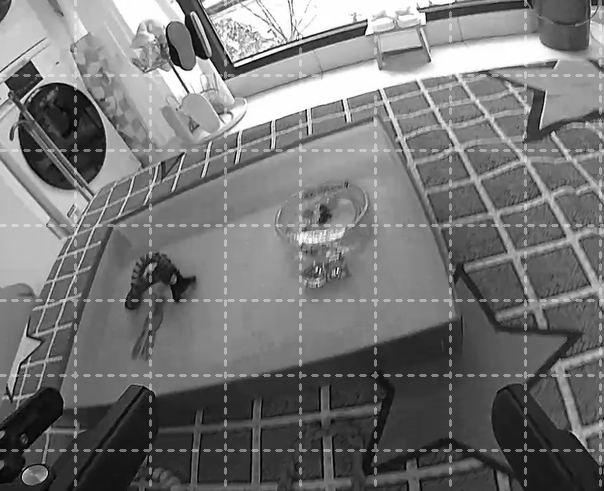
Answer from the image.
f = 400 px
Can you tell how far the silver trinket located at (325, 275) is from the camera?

26.4 cm.

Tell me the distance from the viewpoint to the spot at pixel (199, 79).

185.6 cm.

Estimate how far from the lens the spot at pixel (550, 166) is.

25.5 cm.

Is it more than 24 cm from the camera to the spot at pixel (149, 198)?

Yes.

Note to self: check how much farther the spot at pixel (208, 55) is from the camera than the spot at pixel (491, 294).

147.6 cm.

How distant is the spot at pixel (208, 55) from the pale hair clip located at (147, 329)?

172.3 cm.

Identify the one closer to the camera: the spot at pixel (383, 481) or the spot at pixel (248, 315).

The spot at pixel (383, 481).

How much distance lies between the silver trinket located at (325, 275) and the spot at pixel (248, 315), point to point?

6.1 cm.

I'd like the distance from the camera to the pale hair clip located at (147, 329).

29.6 cm.

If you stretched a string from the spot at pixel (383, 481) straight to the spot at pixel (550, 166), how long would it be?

24.8 cm.

